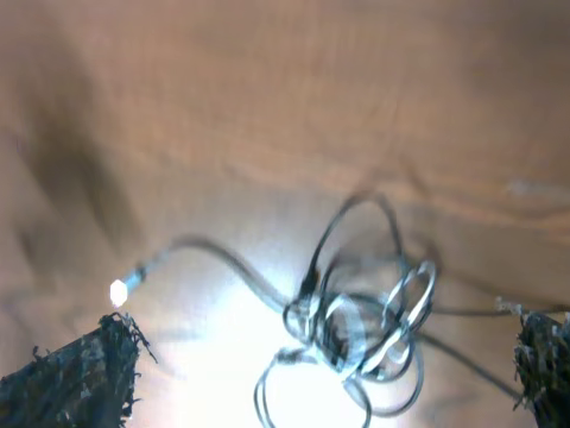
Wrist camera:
How long would a straight line from the point at (445, 272) to the point at (157, 25) be? [millimeters] Reply in plain English. Answer: The direct distance between the point at (445, 272) and the point at (157, 25) works out to 438 mm.
Give the depth of the point at (157, 25) relative to the camera. [millimeters] Reply in plain English. Answer: The depth of the point at (157, 25) is 469 mm.
closest to cam between the point at (87, 265) and the point at (445, 272)? Reply in plain English. Answer: In the depth comparison of the point at (87, 265) and the point at (445, 272), the closer one is the point at (445, 272).
Could you tell me how far apart the point at (499, 339) and the point at (87, 265) really are? [millimeters] Reply in plain English. Answer: The real-world distance between the point at (499, 339) and the point at (87, 265) is approximately 491 mm.
Which of the point at (187, 334) and the point at (499, 339) is at the greater distance from the camera? Reply in plain English. Answer: Of the point at (187, 334) and the point at (499, 339), the more remote from the camera is the point at (187, 334).
Please determine how far apart the point at (36, 136) and the point at (187, 334) are. [millimeters] Reply in plain English. Answer: The 3D distance between the point at (36, 136) and the point at (187, 334) comes to 319 mm.
Could you check if the point at (36, 136) is closer to the camera than 300 mm? Reply YES or NO. Answer: NO
